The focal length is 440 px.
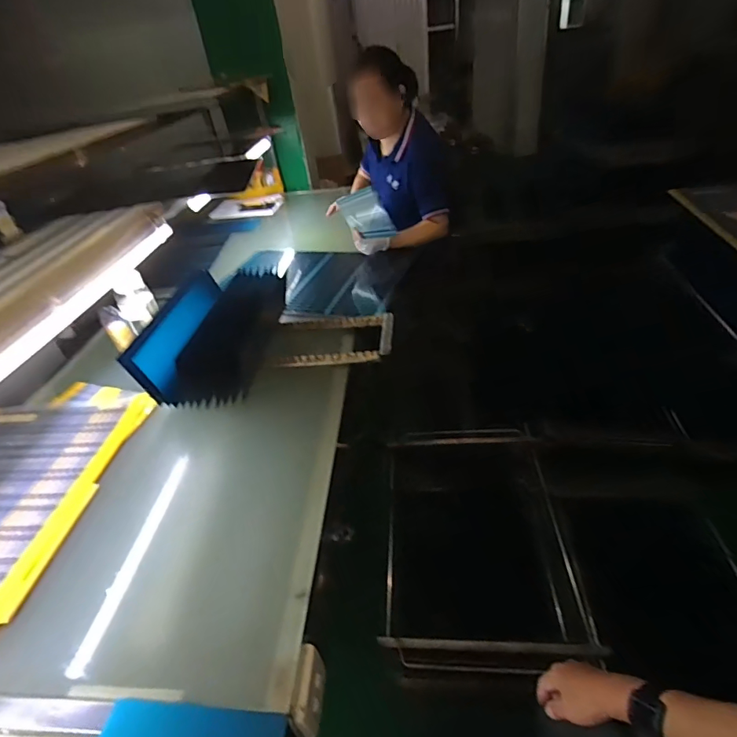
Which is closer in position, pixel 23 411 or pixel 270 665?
pixel 270 665

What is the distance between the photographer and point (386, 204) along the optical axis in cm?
160.1

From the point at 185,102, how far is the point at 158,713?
1794 millimetres

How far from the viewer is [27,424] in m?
1.002

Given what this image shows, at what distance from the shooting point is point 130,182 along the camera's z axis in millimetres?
1700

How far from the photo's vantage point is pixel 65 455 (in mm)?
892

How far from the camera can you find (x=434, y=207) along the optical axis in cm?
149.4

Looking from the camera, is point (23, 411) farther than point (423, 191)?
No

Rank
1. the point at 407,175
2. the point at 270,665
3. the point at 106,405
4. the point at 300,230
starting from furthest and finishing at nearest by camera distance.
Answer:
the point at 300,230
the point at 407,175
the point at 106,405
the point at 270,665

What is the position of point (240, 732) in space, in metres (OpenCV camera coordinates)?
(-0.148, 0.421, 0.513)

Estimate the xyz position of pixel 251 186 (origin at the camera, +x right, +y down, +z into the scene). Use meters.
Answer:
(-0.578, -0.901, 2.193)

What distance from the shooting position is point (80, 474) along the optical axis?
84.8 centimetres

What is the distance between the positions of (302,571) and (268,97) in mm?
1957

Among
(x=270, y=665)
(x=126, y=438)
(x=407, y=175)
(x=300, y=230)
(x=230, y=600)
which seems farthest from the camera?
(x=300, y=230)

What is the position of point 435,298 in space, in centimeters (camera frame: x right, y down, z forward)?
(27.6, -28.9, 181.7)

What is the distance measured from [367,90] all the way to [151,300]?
894 millimetres

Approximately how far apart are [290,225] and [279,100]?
58.0cm

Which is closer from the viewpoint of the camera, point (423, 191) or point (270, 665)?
point (270, 665)

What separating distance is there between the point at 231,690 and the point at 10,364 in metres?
0.593

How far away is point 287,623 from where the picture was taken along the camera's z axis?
1.969 feet

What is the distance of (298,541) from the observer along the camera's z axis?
716 millimetres

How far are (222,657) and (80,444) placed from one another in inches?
22.53

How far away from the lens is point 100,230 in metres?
1.049
